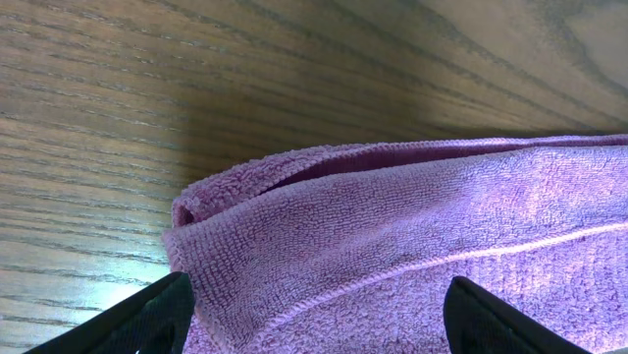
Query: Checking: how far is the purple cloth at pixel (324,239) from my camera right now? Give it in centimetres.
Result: 12.4
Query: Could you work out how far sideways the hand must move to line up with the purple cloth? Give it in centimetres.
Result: 0.4 to the right
